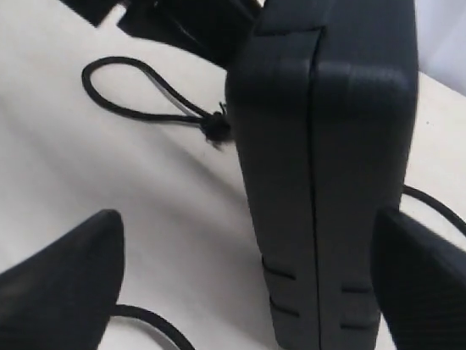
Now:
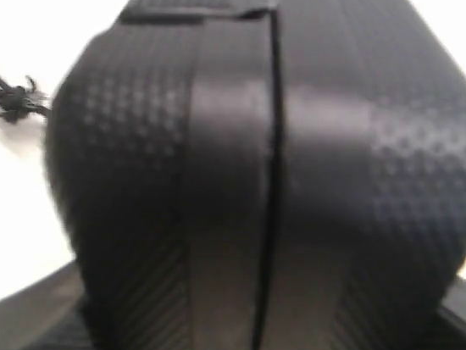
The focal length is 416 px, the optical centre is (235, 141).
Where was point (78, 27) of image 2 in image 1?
hidden
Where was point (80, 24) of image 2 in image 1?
hidden
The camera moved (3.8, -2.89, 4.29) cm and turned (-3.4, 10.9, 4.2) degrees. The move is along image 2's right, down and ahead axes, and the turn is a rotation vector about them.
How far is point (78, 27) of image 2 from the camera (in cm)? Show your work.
Same point in image 1: hidden, so can't triangulate
Depth by eye ≈ 43.2 cm
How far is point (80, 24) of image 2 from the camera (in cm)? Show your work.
Same point in image 1: hidden, so can't triangulate
Depth by eye ≈ 43.8 cm
